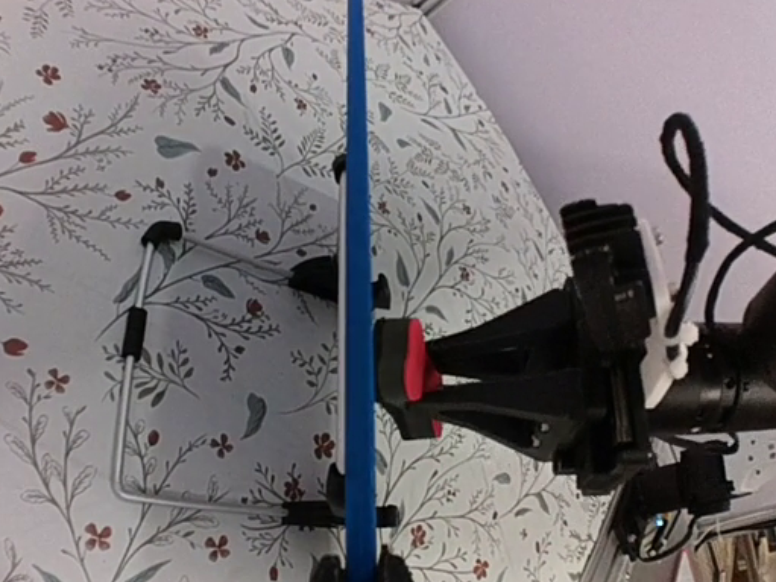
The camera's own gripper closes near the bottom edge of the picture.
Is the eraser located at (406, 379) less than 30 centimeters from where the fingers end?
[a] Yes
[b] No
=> a
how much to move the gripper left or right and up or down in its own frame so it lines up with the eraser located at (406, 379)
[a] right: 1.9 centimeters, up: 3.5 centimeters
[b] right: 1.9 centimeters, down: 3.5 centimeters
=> b
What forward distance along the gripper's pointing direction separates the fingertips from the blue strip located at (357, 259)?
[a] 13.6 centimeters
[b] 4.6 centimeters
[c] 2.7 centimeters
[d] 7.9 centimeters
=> b
